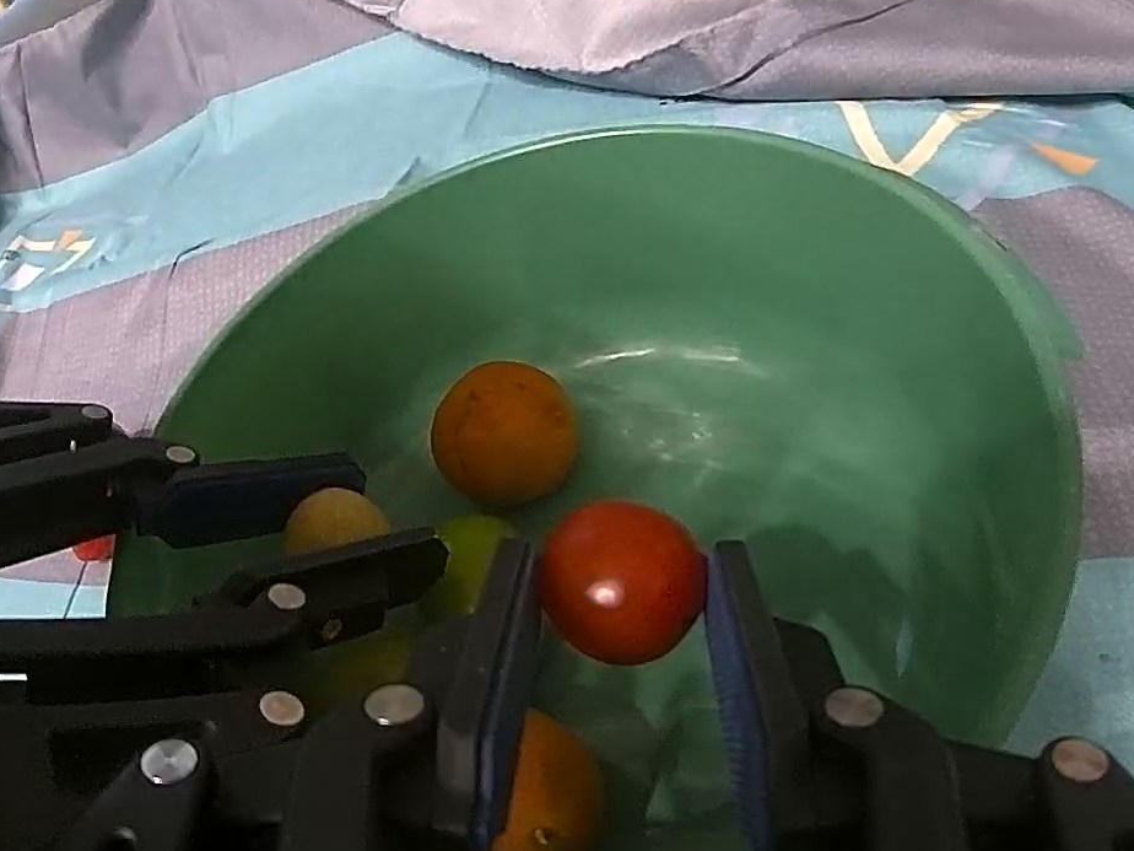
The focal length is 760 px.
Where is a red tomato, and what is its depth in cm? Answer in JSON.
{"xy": [625, 582], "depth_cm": 10.9}
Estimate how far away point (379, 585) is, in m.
0.139
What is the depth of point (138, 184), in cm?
48.2
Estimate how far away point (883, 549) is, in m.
0.179
